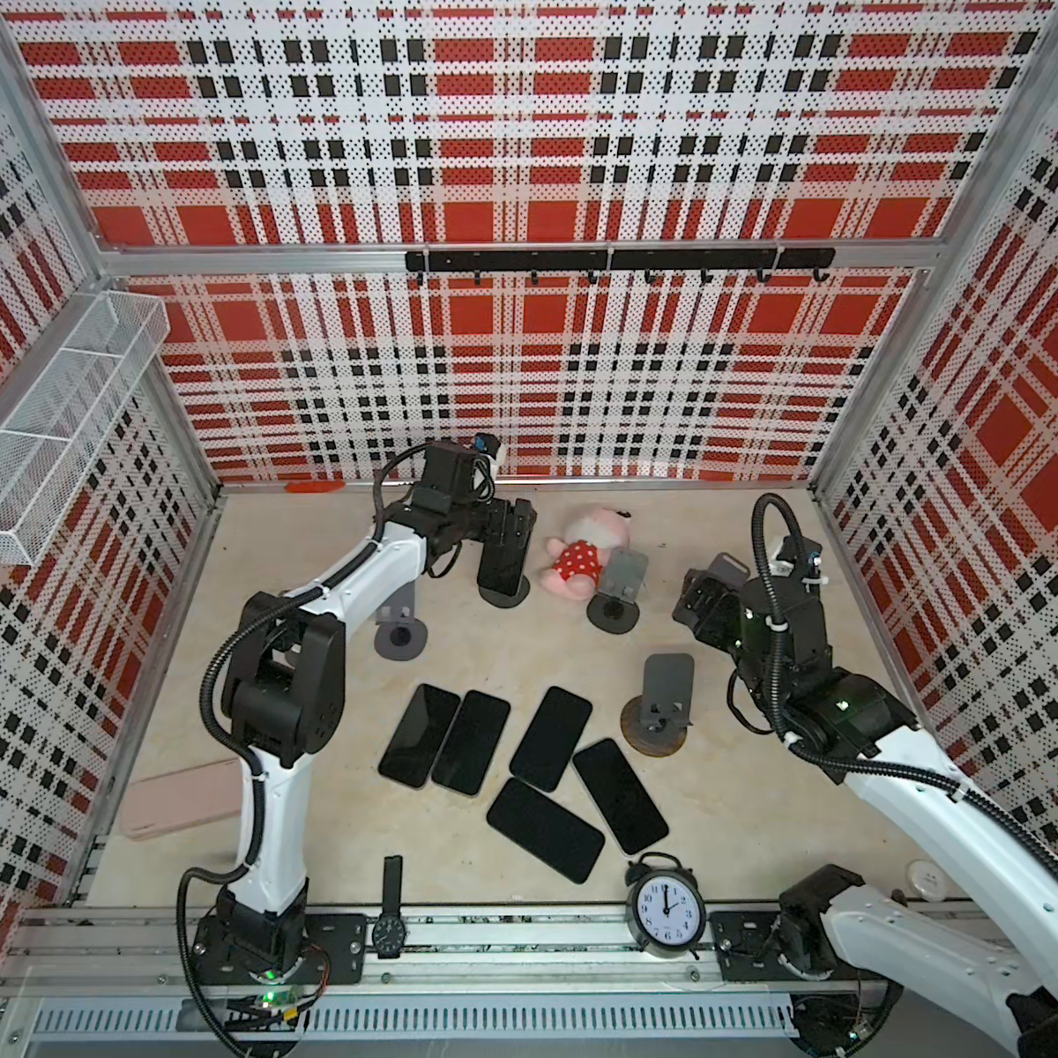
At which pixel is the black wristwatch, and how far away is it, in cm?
(389, 931), 75.7 cm
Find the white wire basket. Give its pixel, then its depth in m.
(12, 494), 0.707 m
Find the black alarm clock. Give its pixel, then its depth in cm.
(666, 903), 75.5 cm
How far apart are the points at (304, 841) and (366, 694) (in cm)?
32.4
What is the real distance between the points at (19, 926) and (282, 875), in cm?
40.3
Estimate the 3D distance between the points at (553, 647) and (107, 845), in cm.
66.7
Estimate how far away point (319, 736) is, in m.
0.571
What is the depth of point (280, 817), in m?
0.597
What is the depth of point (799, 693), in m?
0.570
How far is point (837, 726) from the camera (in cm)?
52.2
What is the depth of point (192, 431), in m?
1.163
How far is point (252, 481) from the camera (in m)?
1.275
